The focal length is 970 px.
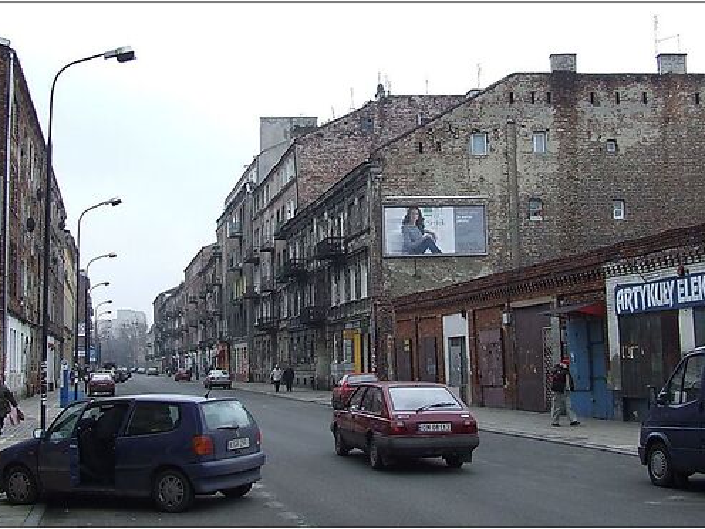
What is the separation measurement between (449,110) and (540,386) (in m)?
17.8

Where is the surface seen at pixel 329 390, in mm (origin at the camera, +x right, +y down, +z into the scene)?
(-1357, 7295, 56214)

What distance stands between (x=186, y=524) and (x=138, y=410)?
6.81ft

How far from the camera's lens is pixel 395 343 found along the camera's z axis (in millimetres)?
44694

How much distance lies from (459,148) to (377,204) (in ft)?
15.0

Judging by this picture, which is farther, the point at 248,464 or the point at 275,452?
the point at 275,452

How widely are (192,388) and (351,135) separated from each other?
873 inches

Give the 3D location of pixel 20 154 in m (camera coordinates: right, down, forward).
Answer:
(-15.50, -5.15, 45.48)

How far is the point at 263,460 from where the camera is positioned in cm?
1334

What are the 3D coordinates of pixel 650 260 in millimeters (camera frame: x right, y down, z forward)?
(7430, -89, 24065)

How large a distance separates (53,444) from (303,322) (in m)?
46.6

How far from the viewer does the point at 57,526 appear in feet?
36.2

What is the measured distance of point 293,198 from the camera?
65065 millimetres

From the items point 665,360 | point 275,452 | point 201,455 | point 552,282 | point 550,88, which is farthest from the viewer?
point 550,88

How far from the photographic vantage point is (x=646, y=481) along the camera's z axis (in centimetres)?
1399

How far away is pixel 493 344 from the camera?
33.7m

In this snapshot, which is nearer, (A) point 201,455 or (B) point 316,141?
(A) point 201,455

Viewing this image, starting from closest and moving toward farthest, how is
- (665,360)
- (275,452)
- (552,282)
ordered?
(275,452)
(665,360)
(552,282)

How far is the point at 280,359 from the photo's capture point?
7090cm

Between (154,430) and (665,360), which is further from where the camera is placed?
(665,360)

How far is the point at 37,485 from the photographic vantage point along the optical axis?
12710mm

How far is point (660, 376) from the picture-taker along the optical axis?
2381cm

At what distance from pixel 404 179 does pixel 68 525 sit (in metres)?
34.4
